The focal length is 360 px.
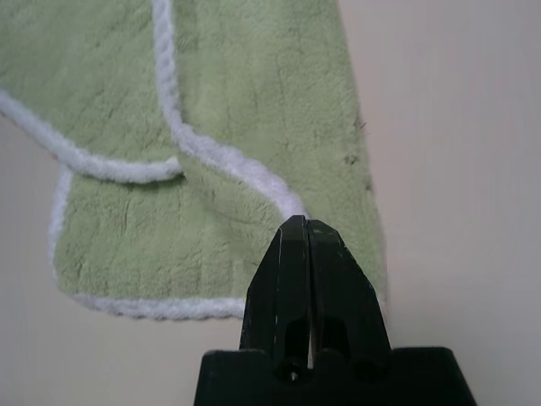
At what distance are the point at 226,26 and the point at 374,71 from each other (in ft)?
0.262

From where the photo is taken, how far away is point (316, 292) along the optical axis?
84 millimetres

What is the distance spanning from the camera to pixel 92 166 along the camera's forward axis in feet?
0.504

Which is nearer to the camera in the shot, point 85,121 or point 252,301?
point 252,301

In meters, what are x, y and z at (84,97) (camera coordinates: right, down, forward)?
(-0.087, -0.049, 0.163)

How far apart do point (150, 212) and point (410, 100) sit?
13.9 cm

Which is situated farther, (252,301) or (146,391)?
(146,391)

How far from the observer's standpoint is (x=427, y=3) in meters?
0.200

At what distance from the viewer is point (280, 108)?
155 millimetres

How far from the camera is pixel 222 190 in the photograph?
144mm

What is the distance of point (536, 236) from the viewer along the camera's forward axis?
161 millimetres

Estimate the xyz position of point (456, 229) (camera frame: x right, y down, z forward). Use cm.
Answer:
(8.6, 1.2, 16.3)

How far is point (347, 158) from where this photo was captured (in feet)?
0.499

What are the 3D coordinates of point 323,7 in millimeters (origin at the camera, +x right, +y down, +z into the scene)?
(29, -106, 190)

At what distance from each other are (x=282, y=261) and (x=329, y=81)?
3.94 inches

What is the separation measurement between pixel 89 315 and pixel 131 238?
0.132 feet

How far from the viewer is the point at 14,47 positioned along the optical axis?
19.0 centimetres

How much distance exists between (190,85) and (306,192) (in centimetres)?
7.1

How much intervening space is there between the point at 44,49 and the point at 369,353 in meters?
0.215

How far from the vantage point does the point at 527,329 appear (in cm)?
15.0

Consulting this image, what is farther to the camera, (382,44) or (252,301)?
(382,44)
